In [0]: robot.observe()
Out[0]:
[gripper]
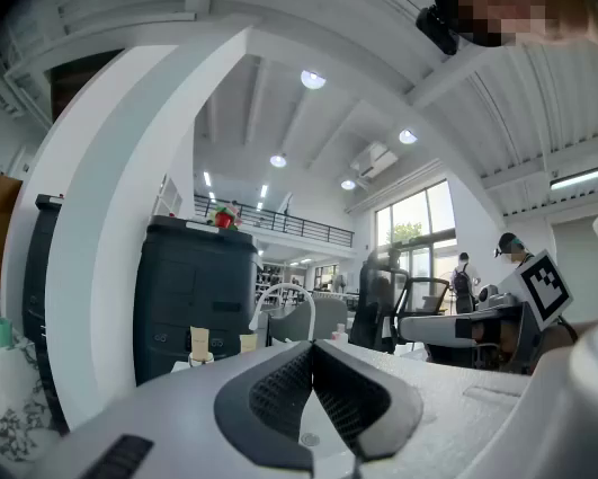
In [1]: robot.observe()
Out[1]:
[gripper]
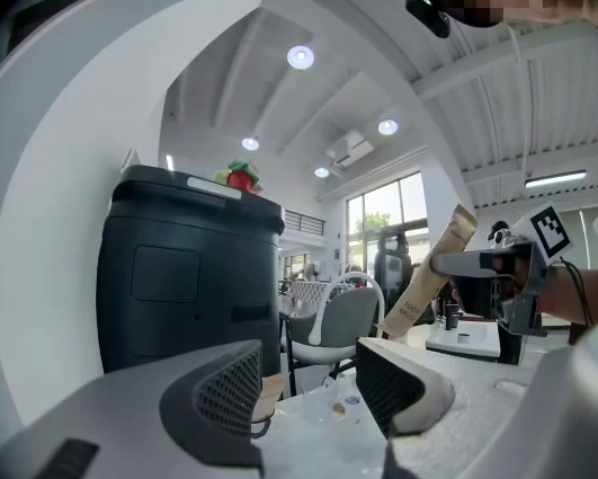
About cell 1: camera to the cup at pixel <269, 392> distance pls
roughly 0.18 m
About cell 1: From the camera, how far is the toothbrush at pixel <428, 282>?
roughly 0.18 m
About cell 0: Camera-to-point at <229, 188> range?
roughly 6.05 m
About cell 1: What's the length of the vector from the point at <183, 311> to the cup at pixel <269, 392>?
roughly 0.29 m
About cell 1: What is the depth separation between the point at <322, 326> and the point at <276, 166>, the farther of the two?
roughly 5.48 m
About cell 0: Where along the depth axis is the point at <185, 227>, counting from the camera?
roughly 0.61 m
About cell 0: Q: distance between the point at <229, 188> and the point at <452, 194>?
roughly 7.19 m
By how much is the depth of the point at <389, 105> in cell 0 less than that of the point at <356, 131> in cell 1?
3.50 m
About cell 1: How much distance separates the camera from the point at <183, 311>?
roughly 0.34 m
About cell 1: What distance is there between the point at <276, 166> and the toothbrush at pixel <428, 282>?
roughly 6.65 m
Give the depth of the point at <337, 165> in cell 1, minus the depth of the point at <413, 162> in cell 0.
1.21 m
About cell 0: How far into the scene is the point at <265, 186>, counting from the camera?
roughly 6.31 m
